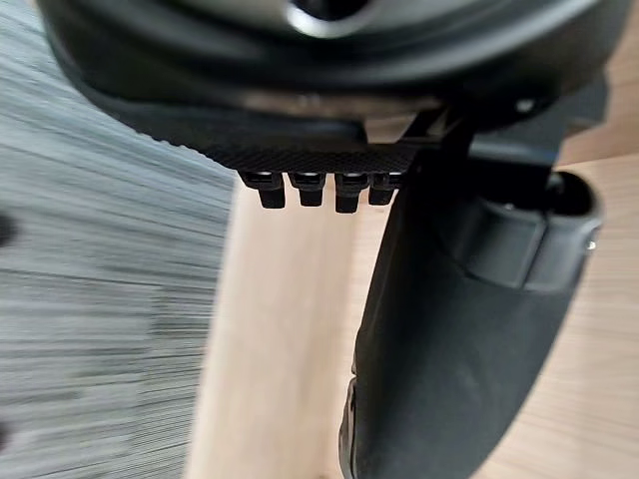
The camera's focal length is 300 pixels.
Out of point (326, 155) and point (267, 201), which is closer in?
Point (326, 155) is the nearer one.
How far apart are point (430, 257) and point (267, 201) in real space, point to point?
Roughly 15.3 centimeters in a straight line.
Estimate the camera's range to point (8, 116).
That's 44.5 centimeters.
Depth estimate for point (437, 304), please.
Point (437, 304) sits about 4.6 centimeters away.
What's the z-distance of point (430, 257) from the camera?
Roughly 4.5 centimeters from the viewpoint.
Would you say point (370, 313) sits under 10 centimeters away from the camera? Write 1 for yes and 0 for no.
1
